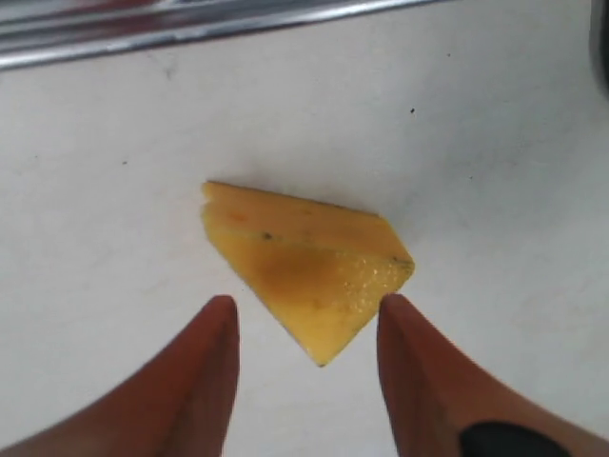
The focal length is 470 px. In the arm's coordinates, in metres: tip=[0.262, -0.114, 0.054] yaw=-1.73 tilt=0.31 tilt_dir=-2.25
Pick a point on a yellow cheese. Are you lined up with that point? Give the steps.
Yellow cheese: pixel (320, 262)
Going straight down, the gripper lands at: (285, 272)
Gap right in the image ≈ 0.011 m
Gap up in the image ≈ 0.002 m
Image right, in the arm's axes = (cos(yaw), sin(yaw)) = (cos(-1.73), sin(-1.73)) = (-0.159, -0.987)
Image up, in the arm's axes = (-sin(yaw), cos(yaw)) = (0.987, -0.159)
Move = gap right · image right + gap up · image up = 0.011 · (-0.159, -0.987) + 0.002 · (0.987, -0.159) = (0.000, -0.011) m
New position = tip + move = (0.262, -0.114) + (0.000, -0.011) = (0.262, -0.125) m
Length of the move = √(0.000² + (-0.011)²) = 0.011 m
Lined up (within 0.02 m)? 0.011 < 0.02, so yes
